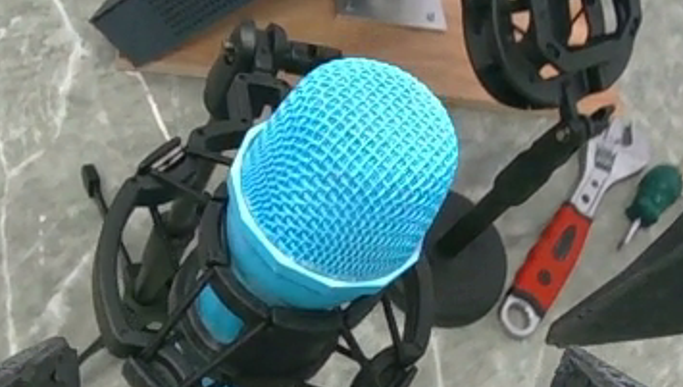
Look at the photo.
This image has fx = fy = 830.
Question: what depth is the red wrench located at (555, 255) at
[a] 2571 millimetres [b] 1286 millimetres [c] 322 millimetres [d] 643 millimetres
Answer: [d]

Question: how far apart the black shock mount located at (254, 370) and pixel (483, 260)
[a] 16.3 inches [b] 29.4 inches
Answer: [a]

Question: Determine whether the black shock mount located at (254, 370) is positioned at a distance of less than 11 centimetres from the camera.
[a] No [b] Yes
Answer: [a]

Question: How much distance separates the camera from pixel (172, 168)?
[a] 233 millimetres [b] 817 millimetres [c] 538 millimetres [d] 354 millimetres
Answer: [a]

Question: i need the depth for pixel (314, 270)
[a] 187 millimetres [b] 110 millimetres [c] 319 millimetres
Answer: [a]

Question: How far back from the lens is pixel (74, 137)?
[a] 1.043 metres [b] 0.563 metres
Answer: [b]

